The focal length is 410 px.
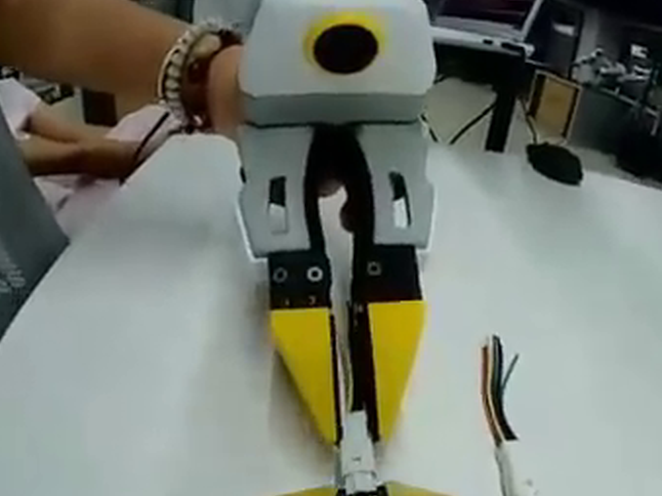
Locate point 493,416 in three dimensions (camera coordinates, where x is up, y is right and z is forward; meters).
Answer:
(-0.072, 0.071, 0.159)

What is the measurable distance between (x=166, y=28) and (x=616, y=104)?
534.6cm

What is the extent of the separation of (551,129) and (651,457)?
5172 millimetres

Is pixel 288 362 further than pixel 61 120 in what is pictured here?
No

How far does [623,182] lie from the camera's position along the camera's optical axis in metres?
0.53

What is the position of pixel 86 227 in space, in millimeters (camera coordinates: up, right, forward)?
(22, -194, 288)

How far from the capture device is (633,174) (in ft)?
11.85

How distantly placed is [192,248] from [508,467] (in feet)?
0.74

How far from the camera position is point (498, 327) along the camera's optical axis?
21.5cm

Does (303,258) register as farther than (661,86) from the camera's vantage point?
No

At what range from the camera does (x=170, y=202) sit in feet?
1.07

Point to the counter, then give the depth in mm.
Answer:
(651,340), 211 mm

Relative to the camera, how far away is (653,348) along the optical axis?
205 millimetres

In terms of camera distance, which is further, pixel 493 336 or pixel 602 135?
pixel 602 135

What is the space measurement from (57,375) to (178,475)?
3.47 inches

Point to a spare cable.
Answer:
(510,457)

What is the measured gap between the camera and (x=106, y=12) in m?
0.22

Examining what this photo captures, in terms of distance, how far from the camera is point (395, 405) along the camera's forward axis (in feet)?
0.42

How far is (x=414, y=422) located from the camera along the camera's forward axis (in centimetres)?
15.9
